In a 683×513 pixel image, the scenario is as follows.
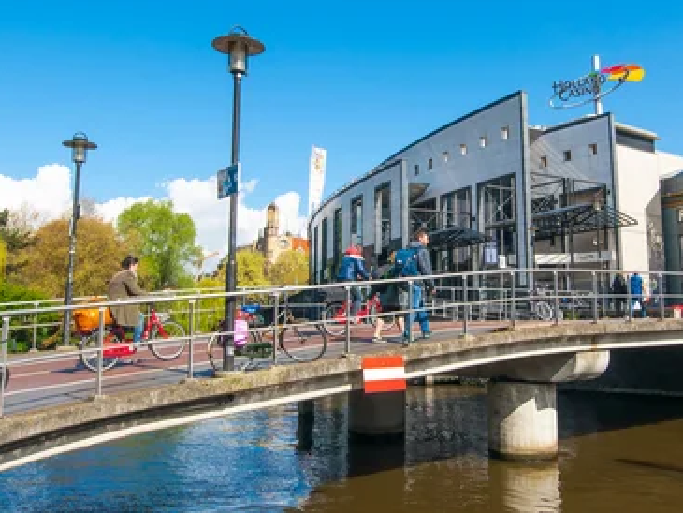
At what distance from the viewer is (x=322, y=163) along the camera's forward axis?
59.2m

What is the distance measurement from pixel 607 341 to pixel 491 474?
3.66m

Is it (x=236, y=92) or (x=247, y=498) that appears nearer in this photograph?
(x=236, y=92)

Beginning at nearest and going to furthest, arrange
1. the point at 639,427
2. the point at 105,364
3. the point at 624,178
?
the point at 105,364, the point at 639,427, the point at 624,178

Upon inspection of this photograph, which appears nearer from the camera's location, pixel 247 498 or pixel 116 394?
pixel 116 394

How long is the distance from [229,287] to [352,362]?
2056 mm

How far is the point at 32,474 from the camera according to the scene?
12999mm

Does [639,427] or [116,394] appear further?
[639,427]

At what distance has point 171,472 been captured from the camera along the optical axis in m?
13.2

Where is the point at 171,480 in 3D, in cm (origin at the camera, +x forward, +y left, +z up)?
(1260, 310, -410)

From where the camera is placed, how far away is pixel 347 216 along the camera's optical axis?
50.6 metres

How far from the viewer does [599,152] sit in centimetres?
3464

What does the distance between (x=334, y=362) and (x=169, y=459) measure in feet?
22.0

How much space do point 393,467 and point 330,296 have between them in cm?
417

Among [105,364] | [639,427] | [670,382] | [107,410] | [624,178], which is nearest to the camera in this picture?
[107,410]

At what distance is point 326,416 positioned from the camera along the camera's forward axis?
66.7 ft

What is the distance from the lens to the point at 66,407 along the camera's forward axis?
7.25 metres

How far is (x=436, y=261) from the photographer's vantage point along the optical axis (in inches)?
1619

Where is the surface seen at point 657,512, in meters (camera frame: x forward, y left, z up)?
(10.08, -4.97, -4.00)

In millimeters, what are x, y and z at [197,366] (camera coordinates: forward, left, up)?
(10162, 2146, -1634)

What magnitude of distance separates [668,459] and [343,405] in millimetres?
11278

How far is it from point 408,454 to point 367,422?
1340mm

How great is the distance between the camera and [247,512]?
10.6 metres
